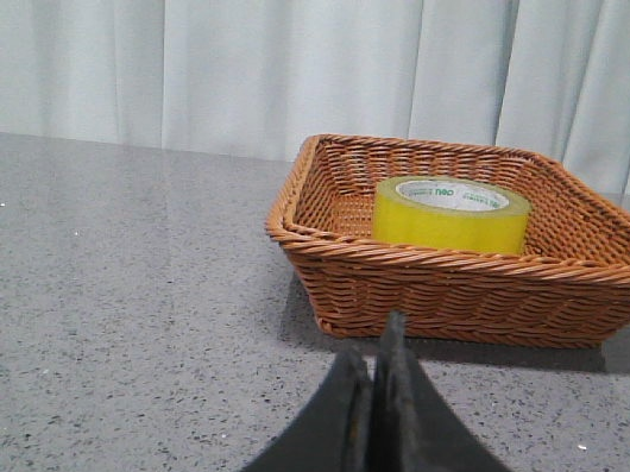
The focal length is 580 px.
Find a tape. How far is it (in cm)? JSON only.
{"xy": [449, 213], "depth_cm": 37.3}
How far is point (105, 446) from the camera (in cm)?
23.7
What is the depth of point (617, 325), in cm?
33.3
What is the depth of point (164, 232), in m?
0.474
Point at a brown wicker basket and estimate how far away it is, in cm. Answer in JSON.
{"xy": [596, 268], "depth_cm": 29.9}
